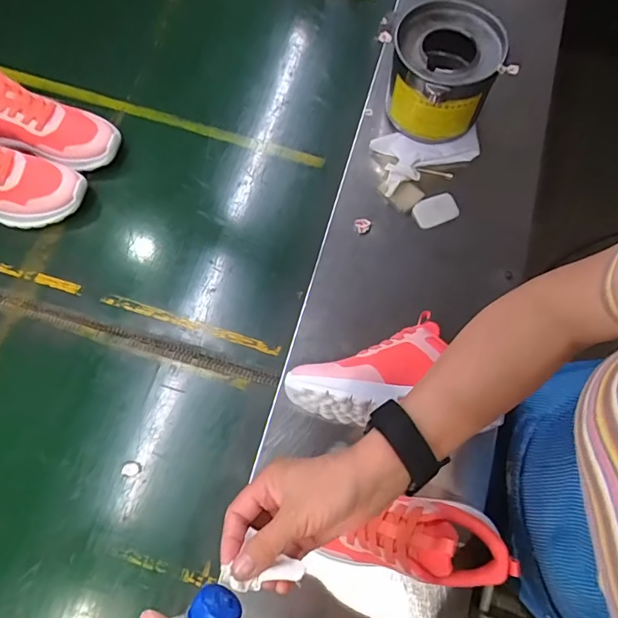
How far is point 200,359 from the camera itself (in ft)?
1.99

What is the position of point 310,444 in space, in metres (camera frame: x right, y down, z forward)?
(0.002, 0.159, 0.543)

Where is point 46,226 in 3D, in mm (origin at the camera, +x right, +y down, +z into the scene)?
(-370, -115, 667)

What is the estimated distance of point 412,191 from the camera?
64.6 cm

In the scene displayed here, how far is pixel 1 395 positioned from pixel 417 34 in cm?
71.3

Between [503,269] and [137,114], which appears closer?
[503,269]

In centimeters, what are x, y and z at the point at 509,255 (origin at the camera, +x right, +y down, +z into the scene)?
(26.8, -7.1, 61.9)

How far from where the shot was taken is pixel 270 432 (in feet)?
1.81

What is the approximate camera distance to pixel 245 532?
33.1 cm

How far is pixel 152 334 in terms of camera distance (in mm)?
614

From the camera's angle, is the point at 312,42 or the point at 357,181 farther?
the point at 312,42

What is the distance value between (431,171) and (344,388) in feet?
1.20

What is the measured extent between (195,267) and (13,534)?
386 millimetres

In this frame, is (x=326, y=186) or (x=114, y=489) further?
(x=326, y=186)

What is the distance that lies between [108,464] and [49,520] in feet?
0.29

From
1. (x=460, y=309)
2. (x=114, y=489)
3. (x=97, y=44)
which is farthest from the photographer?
(x=97, y=44)

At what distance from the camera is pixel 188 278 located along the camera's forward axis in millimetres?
641

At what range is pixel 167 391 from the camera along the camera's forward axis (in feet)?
1.95

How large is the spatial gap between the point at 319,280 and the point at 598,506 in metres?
0.41

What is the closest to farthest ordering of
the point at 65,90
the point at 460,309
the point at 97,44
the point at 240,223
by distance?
the point at 460,309
the point at 240,223
the point at 65,90
the point at 97,44

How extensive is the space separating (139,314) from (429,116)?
467 millimetres

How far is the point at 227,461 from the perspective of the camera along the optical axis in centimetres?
55.9

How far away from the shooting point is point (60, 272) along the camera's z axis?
2.114ft
